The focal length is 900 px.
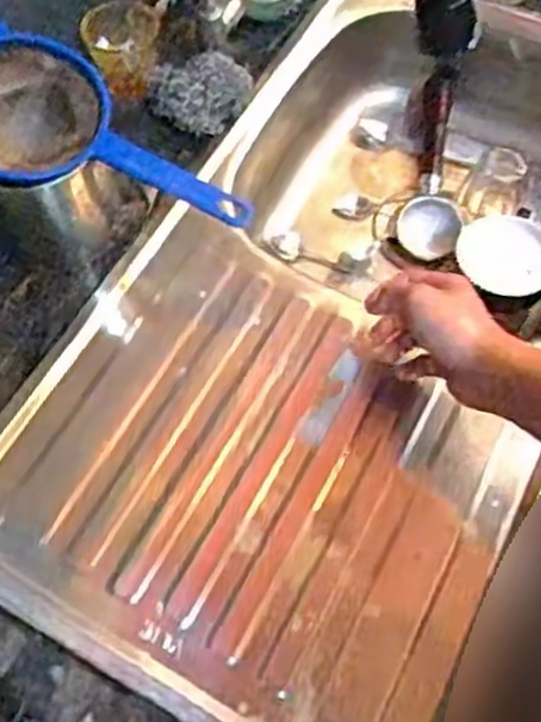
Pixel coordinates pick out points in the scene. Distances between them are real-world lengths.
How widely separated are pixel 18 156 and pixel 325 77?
1.401 feet

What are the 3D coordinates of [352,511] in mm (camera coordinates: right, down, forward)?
(59, 107, 675)

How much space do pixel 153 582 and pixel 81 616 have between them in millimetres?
54

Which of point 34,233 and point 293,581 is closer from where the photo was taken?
point 293,581

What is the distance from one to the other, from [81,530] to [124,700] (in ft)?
0.412

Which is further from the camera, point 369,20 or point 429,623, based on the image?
point 369,20

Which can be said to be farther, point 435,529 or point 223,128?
point 223,128

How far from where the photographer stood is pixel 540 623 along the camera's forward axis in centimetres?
65.2

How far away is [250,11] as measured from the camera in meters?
0.932

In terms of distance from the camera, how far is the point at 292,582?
65.4cm

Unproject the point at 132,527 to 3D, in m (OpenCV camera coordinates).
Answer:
(-0.105, 0.124, 0.689)

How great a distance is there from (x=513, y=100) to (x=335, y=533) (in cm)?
54.6

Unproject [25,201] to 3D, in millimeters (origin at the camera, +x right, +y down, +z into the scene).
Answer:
(-208, -136, 746)

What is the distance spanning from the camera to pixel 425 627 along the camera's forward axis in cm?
65.2

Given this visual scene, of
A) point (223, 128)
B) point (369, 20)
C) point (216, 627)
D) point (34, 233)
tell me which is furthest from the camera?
point (369, 20)

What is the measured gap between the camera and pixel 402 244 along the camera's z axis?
3.120ft

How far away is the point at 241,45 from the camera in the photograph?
2.950 ft

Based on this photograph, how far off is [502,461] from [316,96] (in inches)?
21.02

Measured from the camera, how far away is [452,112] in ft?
3.242

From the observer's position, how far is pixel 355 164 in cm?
99.3

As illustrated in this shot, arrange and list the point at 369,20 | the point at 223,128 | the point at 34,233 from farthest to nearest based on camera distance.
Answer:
the point at 369,20 > the point at 223,128 > the point at 34,233

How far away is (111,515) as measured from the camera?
69.4 cm

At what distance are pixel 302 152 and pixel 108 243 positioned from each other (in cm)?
35.3
